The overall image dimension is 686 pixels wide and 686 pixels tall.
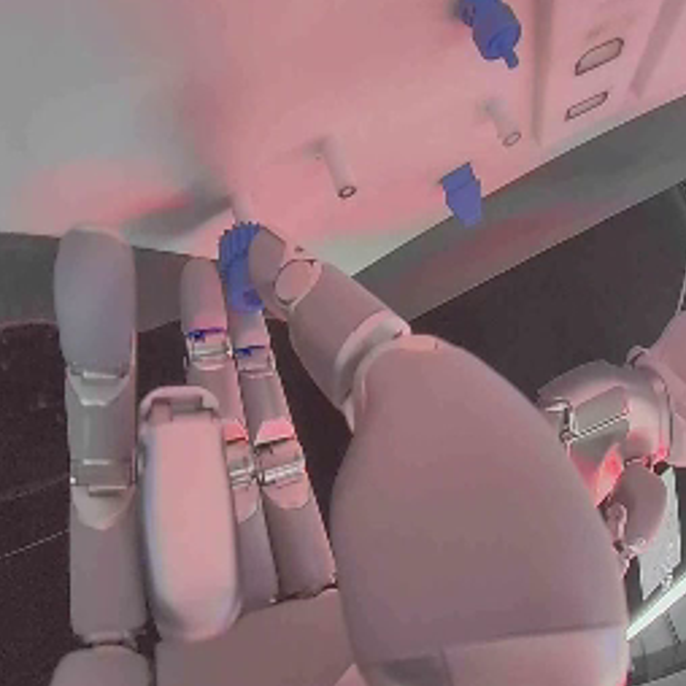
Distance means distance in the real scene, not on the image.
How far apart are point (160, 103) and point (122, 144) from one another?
0.016m

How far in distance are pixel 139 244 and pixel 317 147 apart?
3.16 inches

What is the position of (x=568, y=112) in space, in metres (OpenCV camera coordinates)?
(0.115, -0.097, 0.154)

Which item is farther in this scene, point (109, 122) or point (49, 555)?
point (49, 555)

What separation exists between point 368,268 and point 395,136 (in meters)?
0.162

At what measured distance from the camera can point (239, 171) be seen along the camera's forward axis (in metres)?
0.130

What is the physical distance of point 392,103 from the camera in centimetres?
12.9

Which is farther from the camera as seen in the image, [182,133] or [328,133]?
[328,133]

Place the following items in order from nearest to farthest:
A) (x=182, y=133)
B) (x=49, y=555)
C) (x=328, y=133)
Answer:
(x=182, y=133), (x=328, y=133), (x=49, y=555)

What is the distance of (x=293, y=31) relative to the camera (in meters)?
0.085

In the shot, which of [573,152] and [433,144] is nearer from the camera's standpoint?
[433,144]

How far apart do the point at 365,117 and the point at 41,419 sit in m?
0.649

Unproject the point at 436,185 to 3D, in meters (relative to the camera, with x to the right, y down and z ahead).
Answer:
(0.056, -0.077, 0.210)

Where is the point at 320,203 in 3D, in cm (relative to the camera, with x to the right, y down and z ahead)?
(-1.1, -5.6, 18.0)

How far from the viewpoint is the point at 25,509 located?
0.423 meters

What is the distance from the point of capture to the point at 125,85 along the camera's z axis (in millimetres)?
76

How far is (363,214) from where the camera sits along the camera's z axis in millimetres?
211

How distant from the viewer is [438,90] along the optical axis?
0.426 ft

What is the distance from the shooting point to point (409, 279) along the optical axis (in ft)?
1.330

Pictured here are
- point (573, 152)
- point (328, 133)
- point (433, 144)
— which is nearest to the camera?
point (328, 133)

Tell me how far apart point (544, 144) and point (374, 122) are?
0.113 m

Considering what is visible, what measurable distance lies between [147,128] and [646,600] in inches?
58.26

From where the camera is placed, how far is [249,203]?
0.147m
